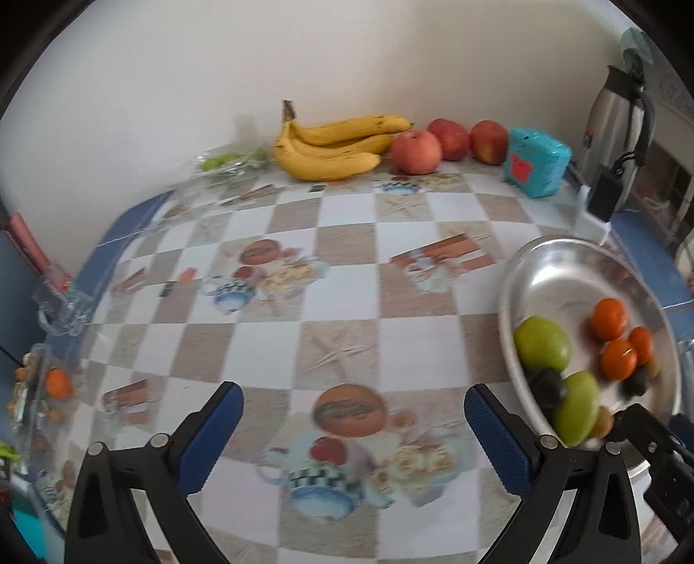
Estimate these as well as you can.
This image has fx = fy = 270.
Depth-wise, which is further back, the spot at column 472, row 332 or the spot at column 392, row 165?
Between the spot at column 472, row 332 and the spot at column 392, row 165, the object deeper in the scene is the spot at column 392, row 165.
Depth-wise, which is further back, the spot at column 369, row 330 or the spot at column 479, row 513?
Between the spot at column 369, row 330 and the spot at column 479, row 513, the object deeper in the scene is the spot at column 369, row 330.
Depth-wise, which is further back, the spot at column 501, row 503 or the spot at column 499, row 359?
Between the spot at column 501, row 503 and the spot at column 499, row 359, the object deeper in the scene is the spot at column 499, row 359.
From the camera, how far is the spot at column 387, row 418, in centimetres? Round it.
The spot at column 387, row 418 is at a depth of 17 cm.
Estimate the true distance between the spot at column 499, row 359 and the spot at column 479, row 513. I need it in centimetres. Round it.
Straight-line distance, the spot at column 499, row 359 to the spot at column 479, row 513: 12 cm.
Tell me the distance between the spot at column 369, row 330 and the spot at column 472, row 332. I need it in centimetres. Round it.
The distance separating the spot at column 369, row 330 and the spot at column 472, row 332 is roughly 8 cm.
